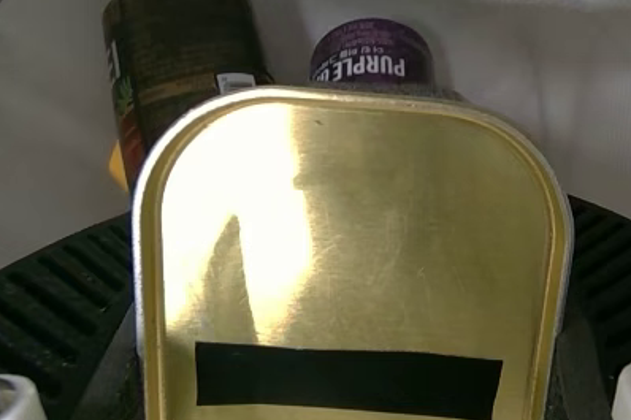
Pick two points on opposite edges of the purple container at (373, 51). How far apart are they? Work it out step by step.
Physical size ≈ 5.1 cm
Edge pixels: (314, 47), (431, 59)
Apparent size = √((431 − 314)² + (59 − 47)²) = 118 px
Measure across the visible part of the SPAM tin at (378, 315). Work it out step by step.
Physical size ≈ 5.5 cm
Edge pixels: (137, 315), (558, 315)
Apparent size = 558 − 137 = 421 px
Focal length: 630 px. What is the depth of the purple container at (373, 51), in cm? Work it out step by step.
Depth = focal length × physical size ÷ apparent size = 630 × 5.1 ÷ 118 = 27.2 cm
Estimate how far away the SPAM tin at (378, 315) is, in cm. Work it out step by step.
Depth = focal length × physical size ÷ apparent size = 630 × 5.5 ÷ 421 = 8.2 cm
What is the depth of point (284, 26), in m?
0.294
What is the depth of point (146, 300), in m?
0.079
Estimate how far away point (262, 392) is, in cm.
8.3
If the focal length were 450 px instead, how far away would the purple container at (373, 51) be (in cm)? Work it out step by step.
Depth = focal length × physical size ÷ apparent size = 450 × 5.1 ÷ 118 = 19.4 cm
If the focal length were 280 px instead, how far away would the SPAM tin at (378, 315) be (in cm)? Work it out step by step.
Depth = focal length × physical size ÷ apparent size = 280 × 5.5 ÷ 421 = 3.7 cm
